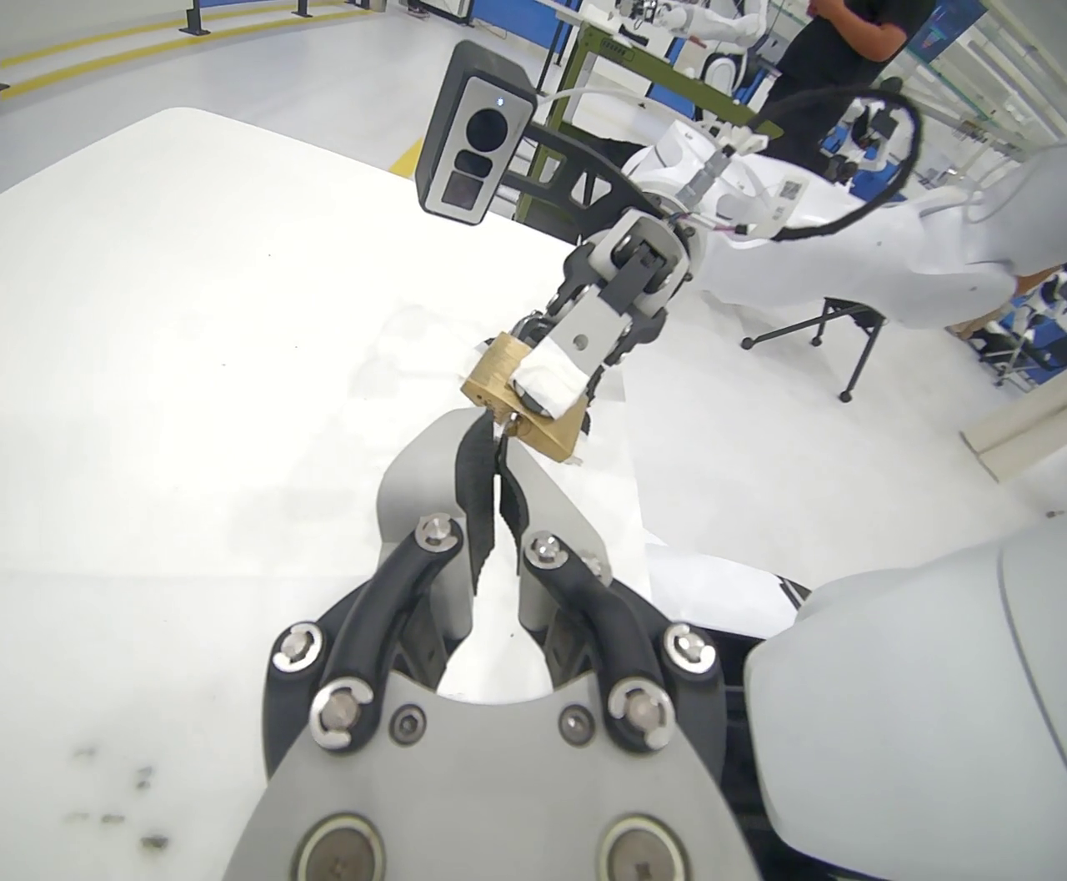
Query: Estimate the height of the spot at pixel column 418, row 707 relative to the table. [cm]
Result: It's 16.6 cm up.
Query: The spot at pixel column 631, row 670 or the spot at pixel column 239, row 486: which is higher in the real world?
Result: The spot at pixel column 631, row 670 is higher.
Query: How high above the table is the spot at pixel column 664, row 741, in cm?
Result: It's 18.2 cm up.
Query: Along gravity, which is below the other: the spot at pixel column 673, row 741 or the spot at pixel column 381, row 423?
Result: The spot at pixel column 381, row 423 is lower.
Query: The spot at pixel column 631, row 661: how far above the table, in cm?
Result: Its height is 17.6 cm.
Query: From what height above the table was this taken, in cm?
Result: It's 24.0 cm up.
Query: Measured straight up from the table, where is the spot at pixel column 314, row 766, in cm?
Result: It's 16.5 cm up.
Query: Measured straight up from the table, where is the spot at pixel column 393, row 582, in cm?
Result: Its height is 15.8 cm.
